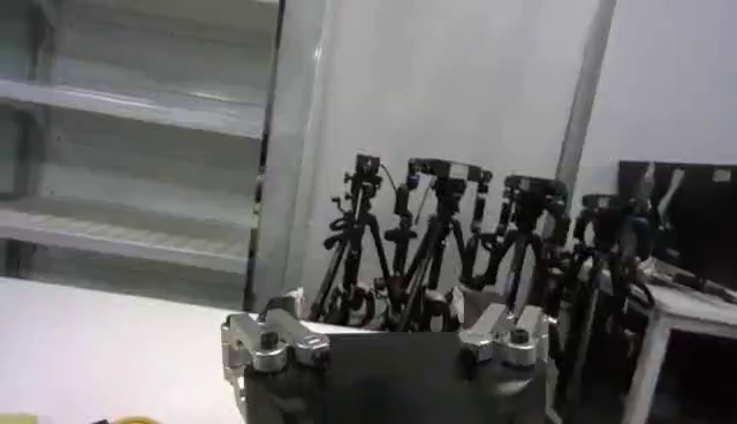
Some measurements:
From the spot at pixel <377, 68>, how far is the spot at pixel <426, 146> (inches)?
Around 14.6 inches.
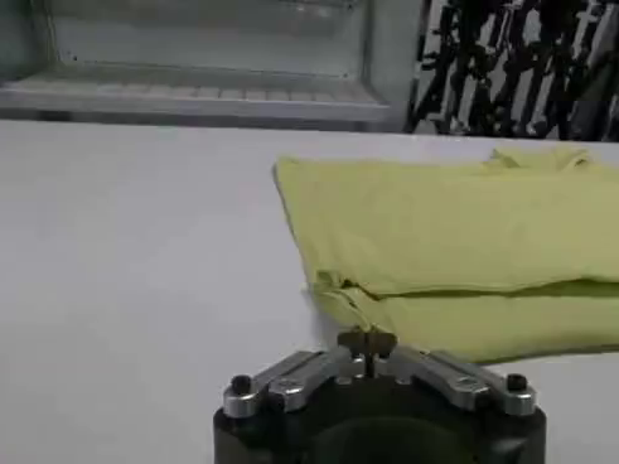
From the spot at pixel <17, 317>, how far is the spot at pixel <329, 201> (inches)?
Around 10.0 inches.
